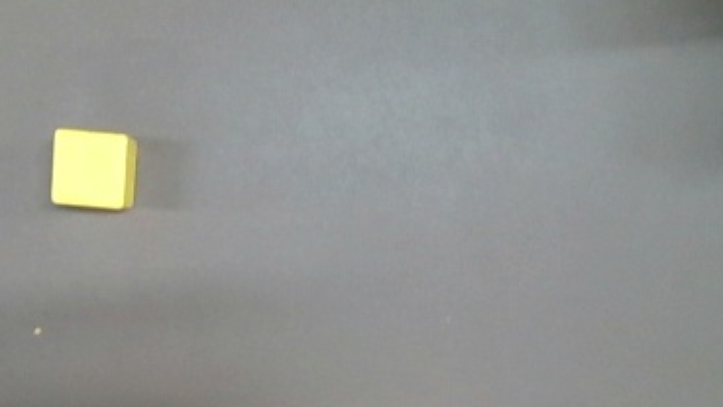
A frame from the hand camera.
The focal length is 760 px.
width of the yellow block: 5.3 centimetres
